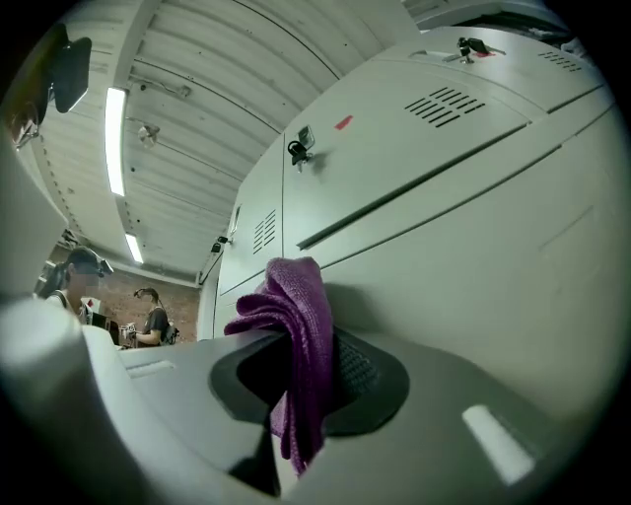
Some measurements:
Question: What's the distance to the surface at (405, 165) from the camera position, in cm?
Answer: 10.3 cm.

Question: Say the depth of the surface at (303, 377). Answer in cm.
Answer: 7.6 cm.

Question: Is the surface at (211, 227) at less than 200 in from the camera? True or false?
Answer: True.

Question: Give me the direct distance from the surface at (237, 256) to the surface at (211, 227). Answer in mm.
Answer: 2452 mm.

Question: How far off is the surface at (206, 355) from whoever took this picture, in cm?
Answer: 4.9 cm.

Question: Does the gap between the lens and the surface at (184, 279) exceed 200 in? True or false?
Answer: False.

